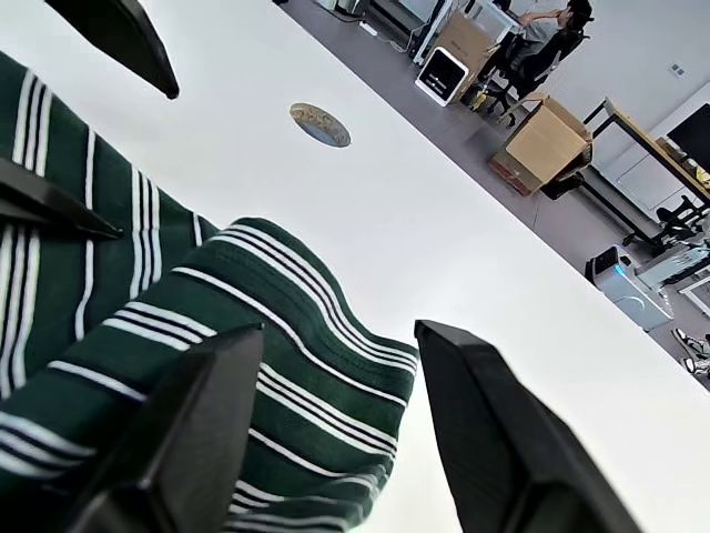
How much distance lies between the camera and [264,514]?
3.83 inches

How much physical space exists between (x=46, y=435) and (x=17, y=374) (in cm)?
2.6

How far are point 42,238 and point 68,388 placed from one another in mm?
57

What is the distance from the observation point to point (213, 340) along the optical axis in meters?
0.080

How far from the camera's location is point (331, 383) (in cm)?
13.1

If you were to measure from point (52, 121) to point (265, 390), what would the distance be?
0.133 metres

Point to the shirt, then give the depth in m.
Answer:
(279, 312), 0.120 m

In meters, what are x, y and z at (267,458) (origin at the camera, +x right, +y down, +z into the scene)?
(-0.027, 0.053, 0.109)

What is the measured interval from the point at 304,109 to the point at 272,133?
0.190ft

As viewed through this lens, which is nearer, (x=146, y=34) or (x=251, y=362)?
(x=251, y=362)

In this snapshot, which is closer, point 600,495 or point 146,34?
point 600,495

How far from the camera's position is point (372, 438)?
0.423ft

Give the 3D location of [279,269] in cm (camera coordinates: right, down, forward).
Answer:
(-2.7, -0.9, 12.4)

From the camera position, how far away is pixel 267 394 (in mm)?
116

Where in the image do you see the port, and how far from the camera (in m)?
(320, 123), 0.282 m

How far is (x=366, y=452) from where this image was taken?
0.410ft

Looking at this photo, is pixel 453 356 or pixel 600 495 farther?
pixel 453 356

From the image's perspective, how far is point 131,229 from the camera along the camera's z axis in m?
0.129

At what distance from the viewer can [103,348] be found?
90 millimetres
